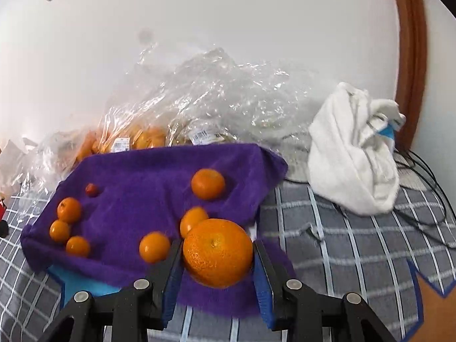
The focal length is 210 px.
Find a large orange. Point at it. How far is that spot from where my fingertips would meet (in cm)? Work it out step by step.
Where the fingertips would meet: at (219, 250), depth ≈ 12.9 cm
Large orange: at (218, 248), depth ≈ 10.1 cm
Ahead = object depth - fingertip depth = 10.1 - 12.9 = -2.8 cm
Right of the fingertips ≈ -0.1 cm
Down from the fingertips ≈ -0.9 cm
Distance = sqrt(ahead^2 + right^2 + down^2) = sqrt((-2.8)^2 + (-0.1)^2 + (-0.9)^2) = 2.9 cm
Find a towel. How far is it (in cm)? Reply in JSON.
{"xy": [146, 194], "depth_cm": 28.3}
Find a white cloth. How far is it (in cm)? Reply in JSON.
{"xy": [352, 169], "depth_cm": 18.2}
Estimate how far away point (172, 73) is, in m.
0.352
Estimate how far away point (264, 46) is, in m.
0.315
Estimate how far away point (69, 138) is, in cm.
39.0
